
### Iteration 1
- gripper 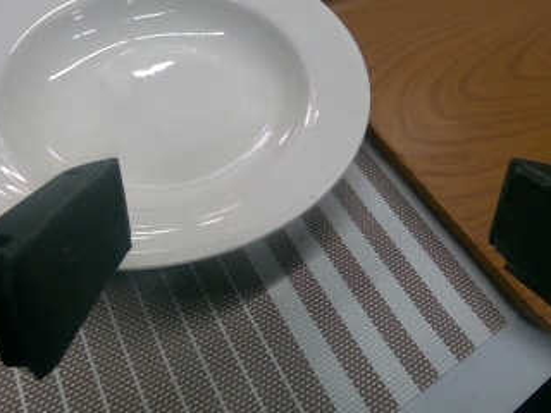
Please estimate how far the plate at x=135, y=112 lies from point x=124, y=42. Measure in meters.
Around 0.054 metres
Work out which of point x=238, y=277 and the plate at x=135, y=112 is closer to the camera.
Point x=238, y=277
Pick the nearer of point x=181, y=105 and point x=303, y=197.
Point x=303, y=197
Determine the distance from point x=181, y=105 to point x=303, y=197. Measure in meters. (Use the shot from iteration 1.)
Around 0.101 metres
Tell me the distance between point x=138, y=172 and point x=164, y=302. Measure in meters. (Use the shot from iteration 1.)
Around 0.067 metres

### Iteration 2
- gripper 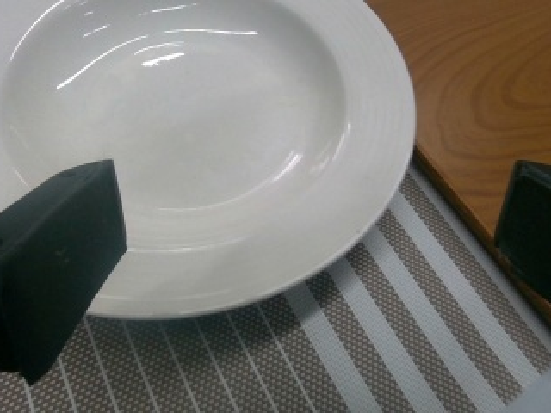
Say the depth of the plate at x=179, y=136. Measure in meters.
Around 0.187 metres
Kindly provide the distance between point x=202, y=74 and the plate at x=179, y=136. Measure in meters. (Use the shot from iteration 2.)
Around 0.041 metres
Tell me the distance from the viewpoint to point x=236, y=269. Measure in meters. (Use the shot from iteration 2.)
Around 0.132 metres

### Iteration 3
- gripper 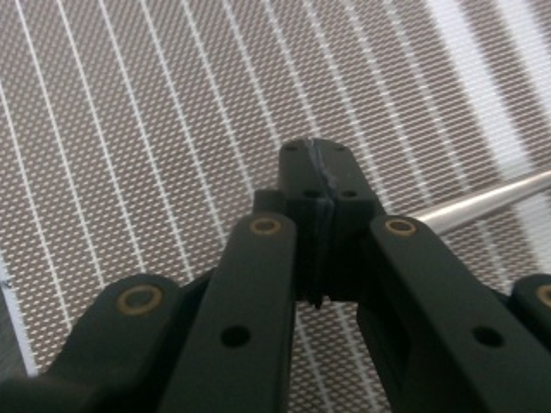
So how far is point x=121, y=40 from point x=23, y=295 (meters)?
Around 0.082 metres

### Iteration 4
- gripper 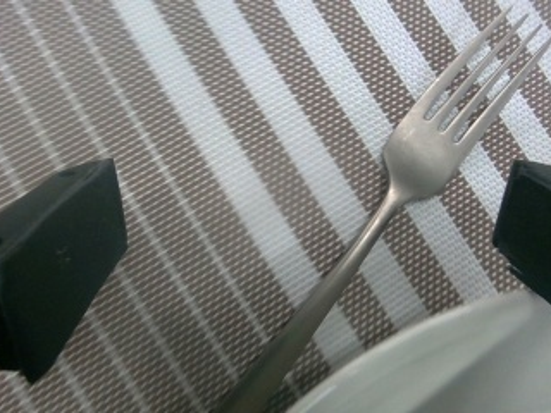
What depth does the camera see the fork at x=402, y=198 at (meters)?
Around 0.115 metres
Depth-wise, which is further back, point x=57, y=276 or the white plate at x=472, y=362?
The white plate at x=472, y=362
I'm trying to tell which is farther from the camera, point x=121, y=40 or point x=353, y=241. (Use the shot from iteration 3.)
Point x=121, y=40
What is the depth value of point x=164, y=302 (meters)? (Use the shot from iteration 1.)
Around 0.163 metres
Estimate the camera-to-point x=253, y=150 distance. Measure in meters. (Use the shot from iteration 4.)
Around 0.115 metres
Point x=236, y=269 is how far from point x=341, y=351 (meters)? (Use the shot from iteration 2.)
Around 0.059 metres
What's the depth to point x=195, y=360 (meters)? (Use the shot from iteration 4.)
Around 0.107 metres
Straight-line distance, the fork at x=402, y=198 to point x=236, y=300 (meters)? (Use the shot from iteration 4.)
Around 0.059 metres
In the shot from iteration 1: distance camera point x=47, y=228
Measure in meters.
Around 0.063 metres
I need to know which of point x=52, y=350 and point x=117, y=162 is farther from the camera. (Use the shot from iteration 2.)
Point x=117, y=162
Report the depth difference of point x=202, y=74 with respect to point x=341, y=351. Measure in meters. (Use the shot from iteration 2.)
Around 0.052 metres
